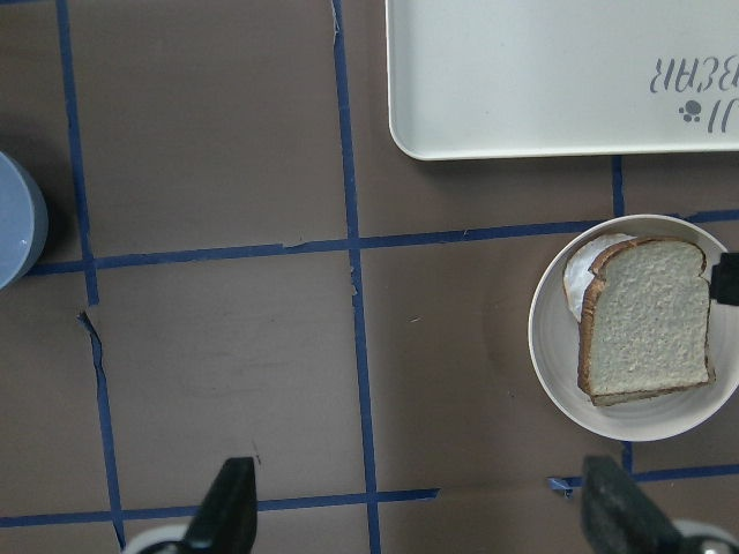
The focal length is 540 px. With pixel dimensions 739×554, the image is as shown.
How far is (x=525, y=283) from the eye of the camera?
1.594 feet

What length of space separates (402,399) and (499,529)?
15.4 cm

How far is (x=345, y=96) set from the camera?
47.2 centimetres

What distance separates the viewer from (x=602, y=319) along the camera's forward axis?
442 millimetres

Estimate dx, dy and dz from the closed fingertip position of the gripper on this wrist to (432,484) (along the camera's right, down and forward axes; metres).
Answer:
(0.043, 0.133, 0.338)

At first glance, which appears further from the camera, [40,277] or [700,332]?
[40,277]

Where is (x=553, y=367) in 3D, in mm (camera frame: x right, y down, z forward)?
(162, 79, 479)

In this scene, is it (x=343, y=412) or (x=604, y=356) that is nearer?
(x=604, y=356)

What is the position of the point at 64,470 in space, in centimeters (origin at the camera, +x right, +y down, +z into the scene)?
(-28.7, 17.8, 49.7)

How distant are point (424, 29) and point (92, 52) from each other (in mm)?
291

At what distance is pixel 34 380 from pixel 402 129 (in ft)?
1.330

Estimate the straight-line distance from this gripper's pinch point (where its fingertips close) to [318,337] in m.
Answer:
0.333

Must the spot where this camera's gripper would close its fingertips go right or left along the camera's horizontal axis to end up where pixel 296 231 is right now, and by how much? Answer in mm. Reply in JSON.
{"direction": "left", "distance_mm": 81}

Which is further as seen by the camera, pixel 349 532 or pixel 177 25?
pixel 349 532

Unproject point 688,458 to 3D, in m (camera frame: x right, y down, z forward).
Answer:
(0.295, 0.168, 0.499)

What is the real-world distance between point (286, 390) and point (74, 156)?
28.2 centimetres

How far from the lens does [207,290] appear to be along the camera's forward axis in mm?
484

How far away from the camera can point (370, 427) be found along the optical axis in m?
0.494

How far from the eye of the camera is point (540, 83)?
18.52 inches

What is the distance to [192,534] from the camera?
0.111 meters

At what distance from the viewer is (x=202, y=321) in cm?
48.6

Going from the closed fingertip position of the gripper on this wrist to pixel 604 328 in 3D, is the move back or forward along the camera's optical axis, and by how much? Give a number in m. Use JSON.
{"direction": "forward", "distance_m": 0.284}

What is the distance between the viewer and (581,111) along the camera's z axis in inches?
18.59

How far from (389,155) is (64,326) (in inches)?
13.11

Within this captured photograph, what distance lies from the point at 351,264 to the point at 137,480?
0.283m
